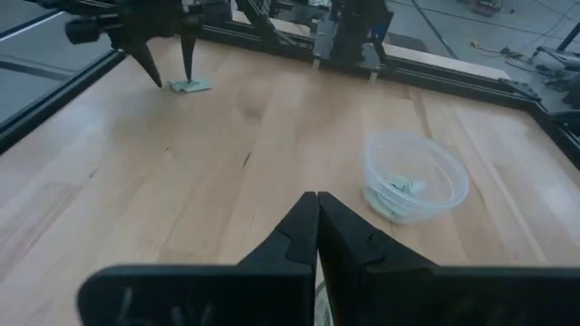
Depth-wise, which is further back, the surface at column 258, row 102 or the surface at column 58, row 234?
The surface at column 258, row 102

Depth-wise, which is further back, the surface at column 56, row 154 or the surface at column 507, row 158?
The surface at column 507, row 158

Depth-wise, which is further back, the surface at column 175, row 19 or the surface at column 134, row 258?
The surface at column 175, row 19

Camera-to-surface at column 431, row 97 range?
Roughly 53.4cm

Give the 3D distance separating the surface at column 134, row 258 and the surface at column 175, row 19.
Roughly 26.1cm

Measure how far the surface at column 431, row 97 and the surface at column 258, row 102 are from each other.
Roughly 32.4cm

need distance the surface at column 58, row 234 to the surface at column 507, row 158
Roughly 54.9cm

